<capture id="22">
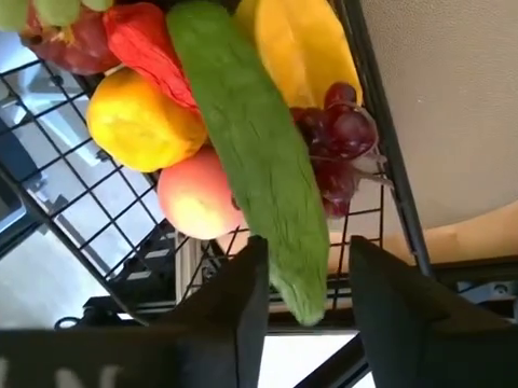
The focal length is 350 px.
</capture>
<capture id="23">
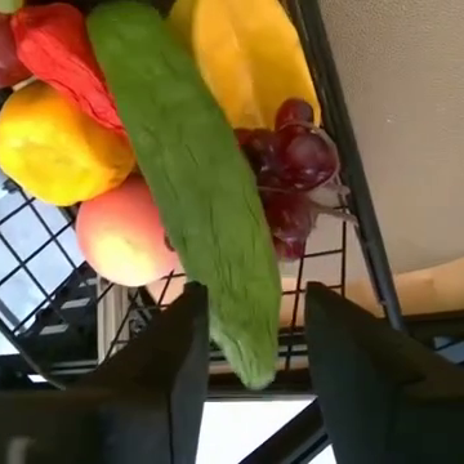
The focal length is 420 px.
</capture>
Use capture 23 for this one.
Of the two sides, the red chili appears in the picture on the left.
